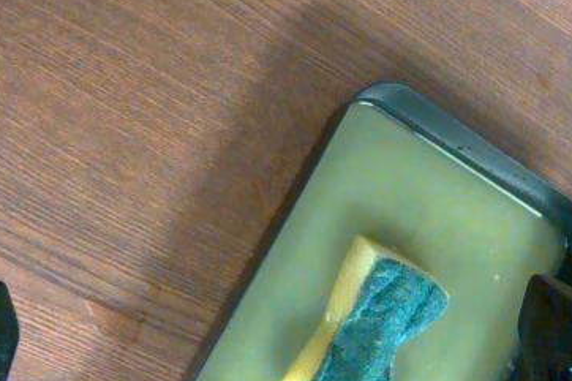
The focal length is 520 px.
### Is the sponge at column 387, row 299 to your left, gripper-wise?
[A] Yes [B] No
[B] No

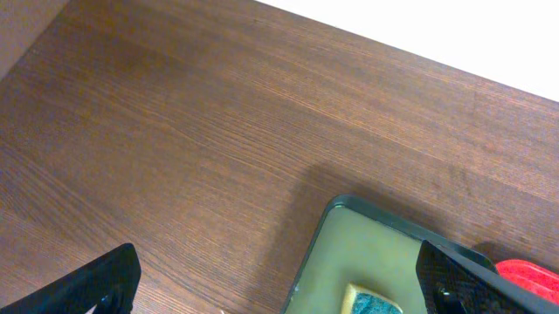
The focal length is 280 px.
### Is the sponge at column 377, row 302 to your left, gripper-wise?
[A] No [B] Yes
[A] No

